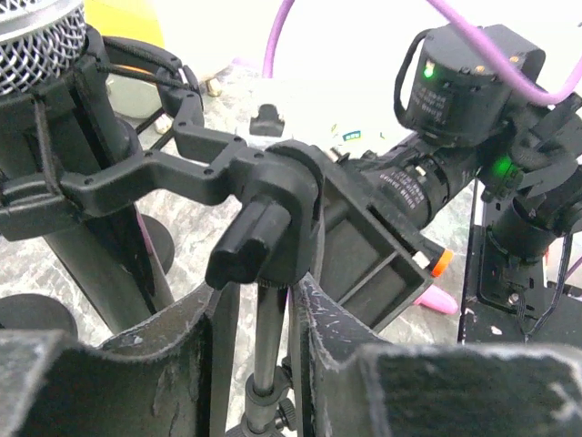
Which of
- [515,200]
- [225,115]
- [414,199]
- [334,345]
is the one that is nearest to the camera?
[334,345]

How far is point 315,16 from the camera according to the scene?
0.657m

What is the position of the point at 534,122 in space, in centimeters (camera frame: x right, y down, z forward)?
(16.1, -6.3, 26.2)

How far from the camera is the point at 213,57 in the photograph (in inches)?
22.61

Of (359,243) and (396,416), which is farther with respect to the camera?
(359,243)

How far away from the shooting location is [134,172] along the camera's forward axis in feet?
0.310

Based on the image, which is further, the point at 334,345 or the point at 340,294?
the point at 340,294

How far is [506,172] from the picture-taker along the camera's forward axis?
0.925ft

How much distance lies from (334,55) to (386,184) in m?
0.521

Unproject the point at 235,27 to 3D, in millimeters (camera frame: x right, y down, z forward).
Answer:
(-103, -351, 721)

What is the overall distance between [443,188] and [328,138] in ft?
0.992

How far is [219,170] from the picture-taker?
93mm

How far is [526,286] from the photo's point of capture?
0.441 m

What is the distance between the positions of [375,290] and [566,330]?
334mm

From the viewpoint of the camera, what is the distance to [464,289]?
0.449 m

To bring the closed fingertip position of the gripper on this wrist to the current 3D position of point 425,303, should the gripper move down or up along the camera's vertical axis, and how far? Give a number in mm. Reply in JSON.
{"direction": "down", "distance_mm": 72}

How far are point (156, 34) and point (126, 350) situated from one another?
0.465 metres

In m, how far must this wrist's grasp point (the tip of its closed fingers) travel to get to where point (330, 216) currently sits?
0.075

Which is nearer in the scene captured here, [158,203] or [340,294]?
[340,294]

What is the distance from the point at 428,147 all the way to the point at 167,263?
296mm

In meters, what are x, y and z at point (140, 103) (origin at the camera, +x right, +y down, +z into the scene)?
(-0.214, -0.163, 0.550)

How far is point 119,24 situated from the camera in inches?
18.40

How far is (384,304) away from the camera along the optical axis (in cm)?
21.0

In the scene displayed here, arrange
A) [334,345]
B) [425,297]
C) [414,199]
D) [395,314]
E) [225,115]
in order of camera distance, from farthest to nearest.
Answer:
[225,115], [425,297], [414,199], [395,314], [334,345]

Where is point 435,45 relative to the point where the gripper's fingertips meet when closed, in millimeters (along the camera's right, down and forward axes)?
(91, -115, 73)

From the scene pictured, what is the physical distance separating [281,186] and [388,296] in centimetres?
14.5

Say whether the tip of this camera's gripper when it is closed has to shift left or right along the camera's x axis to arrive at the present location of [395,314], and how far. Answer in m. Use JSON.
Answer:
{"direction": "right", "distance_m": 0.064}
